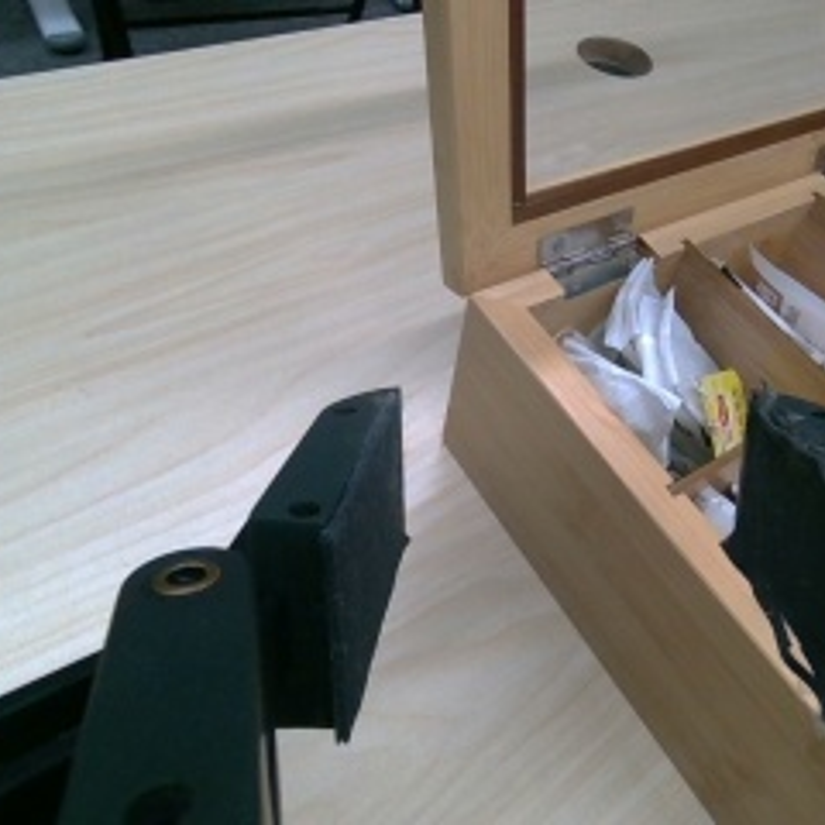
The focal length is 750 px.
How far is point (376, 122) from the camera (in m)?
0.39
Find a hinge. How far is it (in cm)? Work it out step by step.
Location: (589, 252)
Endpoints: (581, 224), (602, 283)
Span in pixels = sqrt((602 - 581)^2 + (283 - 224)^2) = 63 px
Actual span: about 1.9 cm
Distance = focal length * actual span / span in pixels = 750 * 1.9 / 63 = 22.6 cm
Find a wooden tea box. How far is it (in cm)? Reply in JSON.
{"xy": [675, 132], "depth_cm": 24.6}
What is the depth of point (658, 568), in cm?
18.6
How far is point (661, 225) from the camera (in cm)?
25.1
